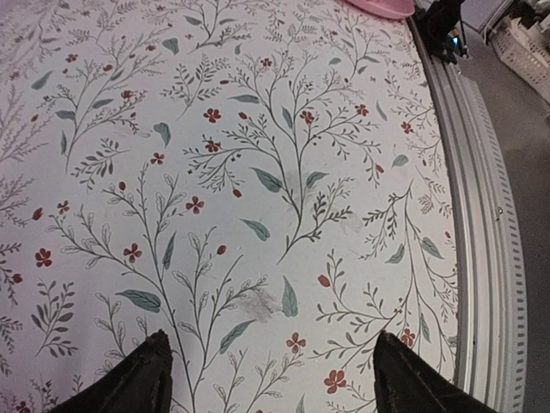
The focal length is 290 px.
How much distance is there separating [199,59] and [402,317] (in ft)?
1.086

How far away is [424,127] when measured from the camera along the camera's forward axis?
13.06 inches

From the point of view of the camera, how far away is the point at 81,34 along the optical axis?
0.914 feet

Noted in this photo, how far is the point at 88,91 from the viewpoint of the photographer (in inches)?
9.78

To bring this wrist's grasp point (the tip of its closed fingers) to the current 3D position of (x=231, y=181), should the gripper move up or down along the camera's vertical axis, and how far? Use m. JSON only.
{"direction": "up", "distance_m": 0.069}

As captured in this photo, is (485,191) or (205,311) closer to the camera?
(205,311)

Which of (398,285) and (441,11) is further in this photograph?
(441,11)

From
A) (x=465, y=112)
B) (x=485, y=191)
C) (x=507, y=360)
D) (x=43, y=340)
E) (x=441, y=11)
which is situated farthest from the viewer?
(x=441, y=11)

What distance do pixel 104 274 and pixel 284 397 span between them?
161 millimetres

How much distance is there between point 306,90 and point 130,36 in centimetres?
22.6

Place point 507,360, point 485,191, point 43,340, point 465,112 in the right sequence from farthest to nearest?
point 465,112, point 485,191, point 507,360, point 43,340

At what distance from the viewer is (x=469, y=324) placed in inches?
9.33

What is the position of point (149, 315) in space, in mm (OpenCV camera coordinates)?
(-88, 81, 187)

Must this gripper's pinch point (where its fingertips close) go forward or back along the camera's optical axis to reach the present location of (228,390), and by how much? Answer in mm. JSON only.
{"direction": "forward", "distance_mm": 84}

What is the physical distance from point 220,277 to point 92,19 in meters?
0.378

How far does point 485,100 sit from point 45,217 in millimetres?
649

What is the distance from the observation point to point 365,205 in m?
0.263

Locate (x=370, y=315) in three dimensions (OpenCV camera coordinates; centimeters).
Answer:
(8.2, 9.4, 22.2)

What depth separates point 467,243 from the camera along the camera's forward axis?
27.5 cm

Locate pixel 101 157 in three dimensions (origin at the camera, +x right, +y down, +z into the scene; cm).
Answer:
(-14.9, -4.0, 22.5)

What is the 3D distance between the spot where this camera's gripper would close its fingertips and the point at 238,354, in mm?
115

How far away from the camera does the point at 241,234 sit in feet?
0.745

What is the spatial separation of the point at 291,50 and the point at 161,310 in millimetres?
319

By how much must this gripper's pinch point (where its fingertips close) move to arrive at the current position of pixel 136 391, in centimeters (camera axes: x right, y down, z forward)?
(-3.9, 0.1, -2.9)

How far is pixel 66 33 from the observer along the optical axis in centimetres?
27.6

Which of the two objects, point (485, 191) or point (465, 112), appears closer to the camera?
point (485, 191)

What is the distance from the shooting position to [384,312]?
226 mm
